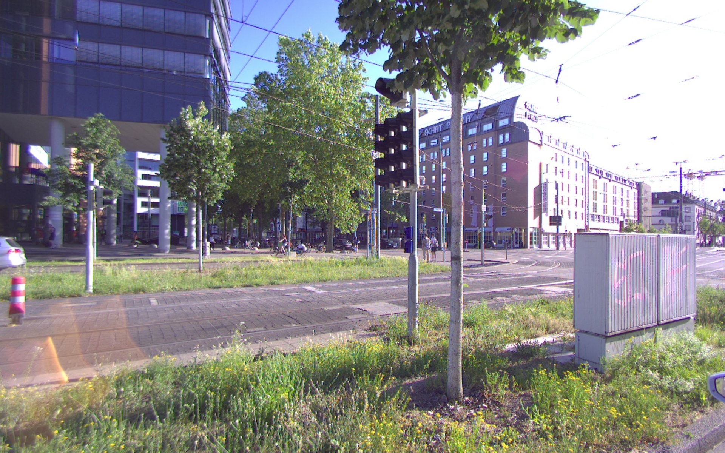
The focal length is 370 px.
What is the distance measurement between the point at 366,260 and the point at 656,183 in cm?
2676

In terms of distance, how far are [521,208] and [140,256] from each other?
63208mm

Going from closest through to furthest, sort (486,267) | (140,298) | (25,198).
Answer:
(140,298)
(486,267)
(25,198)

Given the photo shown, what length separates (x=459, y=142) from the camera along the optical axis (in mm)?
3237

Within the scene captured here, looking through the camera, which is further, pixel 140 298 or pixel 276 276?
pixel 276 276

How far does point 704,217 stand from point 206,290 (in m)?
92.2

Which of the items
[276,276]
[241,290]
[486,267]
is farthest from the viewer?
[486,267]

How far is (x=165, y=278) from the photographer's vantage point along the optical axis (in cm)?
1191

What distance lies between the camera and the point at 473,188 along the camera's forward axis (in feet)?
257

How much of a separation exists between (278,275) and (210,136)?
5760 mm

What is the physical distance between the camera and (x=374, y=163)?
609 cm

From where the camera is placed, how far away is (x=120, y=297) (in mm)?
9313

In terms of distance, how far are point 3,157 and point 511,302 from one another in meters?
46.4

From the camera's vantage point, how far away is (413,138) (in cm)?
548

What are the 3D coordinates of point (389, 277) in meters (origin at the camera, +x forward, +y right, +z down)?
(14.36, 0.93, 1.80)

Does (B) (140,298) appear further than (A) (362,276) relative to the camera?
No

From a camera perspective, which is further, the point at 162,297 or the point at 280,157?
the point at 280,157

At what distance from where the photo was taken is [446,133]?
3.22 m

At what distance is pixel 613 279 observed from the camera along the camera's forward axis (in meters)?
4.13

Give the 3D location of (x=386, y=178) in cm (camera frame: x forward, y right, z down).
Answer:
(587, 33, -77)

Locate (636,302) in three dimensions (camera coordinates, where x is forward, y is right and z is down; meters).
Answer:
(4.36, 3.18, 0.83)

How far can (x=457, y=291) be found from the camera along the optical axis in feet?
34.9

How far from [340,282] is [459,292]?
13.3ft
